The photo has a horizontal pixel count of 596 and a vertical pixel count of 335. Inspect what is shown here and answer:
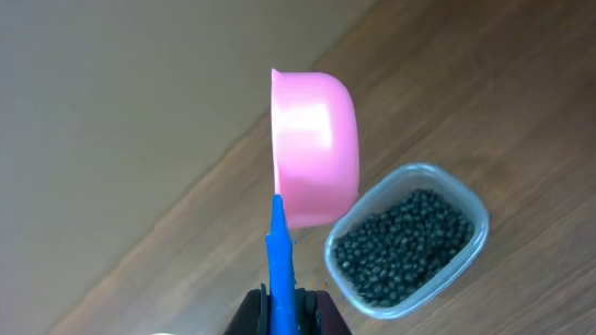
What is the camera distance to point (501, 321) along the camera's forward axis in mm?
350

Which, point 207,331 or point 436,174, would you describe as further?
point 207,331

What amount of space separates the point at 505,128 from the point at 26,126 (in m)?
0.593

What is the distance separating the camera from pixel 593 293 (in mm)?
327

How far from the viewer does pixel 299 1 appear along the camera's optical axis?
54.3cm

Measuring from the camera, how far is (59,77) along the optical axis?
0.430 m

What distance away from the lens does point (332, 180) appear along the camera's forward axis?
0.441ft

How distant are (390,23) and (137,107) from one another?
0.417m

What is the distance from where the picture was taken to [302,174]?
0.436 ft

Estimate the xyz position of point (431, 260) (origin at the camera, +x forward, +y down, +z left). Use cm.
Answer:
(36.1, 9.5, -13.6)

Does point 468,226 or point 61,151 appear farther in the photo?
point 61,151

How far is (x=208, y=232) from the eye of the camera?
58.3cm

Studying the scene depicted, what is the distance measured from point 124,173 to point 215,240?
18.0cm

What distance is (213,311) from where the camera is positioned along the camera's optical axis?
1.689ft

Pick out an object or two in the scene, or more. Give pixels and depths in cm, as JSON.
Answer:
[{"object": "pink scoop", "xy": [317, 146], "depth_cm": 13.2}, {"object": "beans", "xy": [404, 244], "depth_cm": 37.8}, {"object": "tub", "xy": [474, 218], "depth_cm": 33.9}]

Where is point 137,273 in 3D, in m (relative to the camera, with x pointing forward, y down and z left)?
(0.624, 0.190, 0.288)

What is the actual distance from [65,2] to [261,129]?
0.326 metres

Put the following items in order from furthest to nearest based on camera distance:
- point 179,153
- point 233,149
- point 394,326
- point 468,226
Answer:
point 233,149, point 179,153, point 394,326, point 468,226
